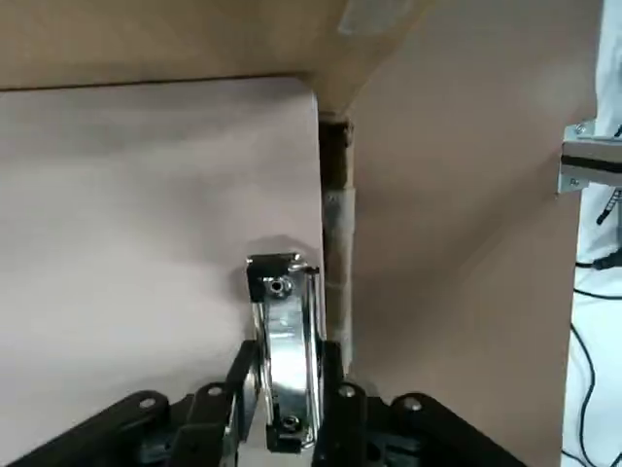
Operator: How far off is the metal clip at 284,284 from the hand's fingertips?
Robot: approx. 3.5 centimetres
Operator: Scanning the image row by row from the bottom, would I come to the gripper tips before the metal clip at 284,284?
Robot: yes
